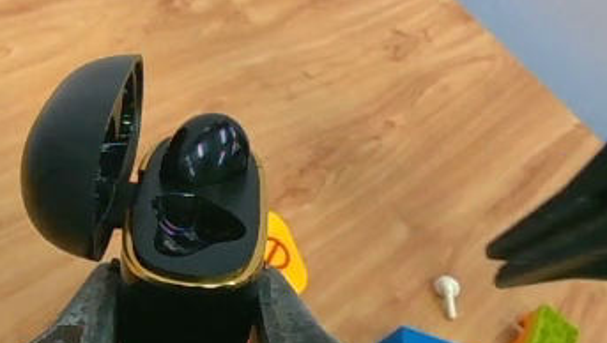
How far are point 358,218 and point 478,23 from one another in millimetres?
390

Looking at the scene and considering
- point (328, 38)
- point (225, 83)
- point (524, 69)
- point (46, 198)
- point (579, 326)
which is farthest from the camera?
point (524, 69)

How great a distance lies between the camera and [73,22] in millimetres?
549

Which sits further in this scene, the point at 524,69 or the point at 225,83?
the point at 524,69

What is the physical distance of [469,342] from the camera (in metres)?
0.560

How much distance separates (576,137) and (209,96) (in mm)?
430

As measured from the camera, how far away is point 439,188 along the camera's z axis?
2.146ft

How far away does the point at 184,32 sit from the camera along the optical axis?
1.996ft

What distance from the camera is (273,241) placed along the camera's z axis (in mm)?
477

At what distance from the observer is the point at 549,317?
1.877ft

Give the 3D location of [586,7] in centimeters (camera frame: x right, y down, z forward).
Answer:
(29.8, -17.5, 86.8)

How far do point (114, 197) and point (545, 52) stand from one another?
0.856m

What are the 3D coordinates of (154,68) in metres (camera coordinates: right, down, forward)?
(-0.112, -0.077, 0.564)

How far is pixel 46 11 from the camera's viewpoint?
540 millimetres

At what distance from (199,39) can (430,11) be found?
1.056 ft

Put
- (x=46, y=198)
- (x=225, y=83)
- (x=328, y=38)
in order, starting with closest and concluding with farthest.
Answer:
(x=46, y=198)
(x=225, y=83)
(x=328, y=38)

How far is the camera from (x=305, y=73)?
656 millimetres

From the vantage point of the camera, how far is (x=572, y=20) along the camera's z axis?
87.9cm

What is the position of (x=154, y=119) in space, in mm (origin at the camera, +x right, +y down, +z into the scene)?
(-106, -37, 532)

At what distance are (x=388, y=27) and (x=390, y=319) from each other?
13.52 inches

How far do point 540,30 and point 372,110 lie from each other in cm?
32.2

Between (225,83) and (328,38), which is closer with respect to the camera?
(225,83)

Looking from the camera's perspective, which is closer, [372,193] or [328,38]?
[372,193]
